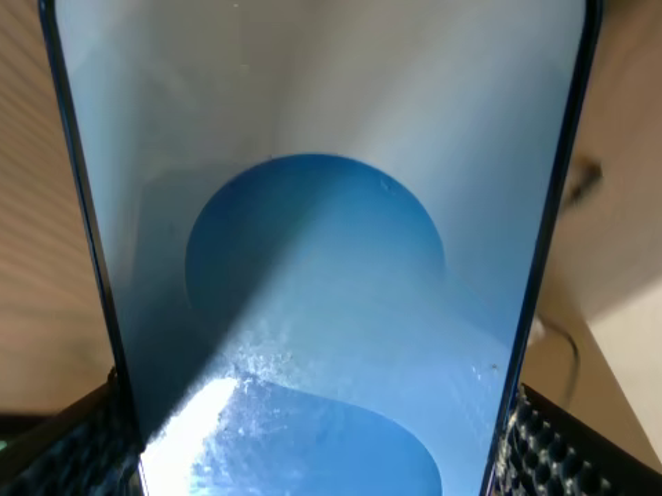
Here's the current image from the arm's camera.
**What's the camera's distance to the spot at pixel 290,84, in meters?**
0.062 m.

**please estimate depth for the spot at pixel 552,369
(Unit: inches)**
36.7 in.

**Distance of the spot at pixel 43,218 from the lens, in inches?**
6.0 in.

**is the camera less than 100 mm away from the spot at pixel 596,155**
No.

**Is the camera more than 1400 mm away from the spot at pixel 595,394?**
No.

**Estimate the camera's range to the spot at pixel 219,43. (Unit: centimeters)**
6.0 cm.

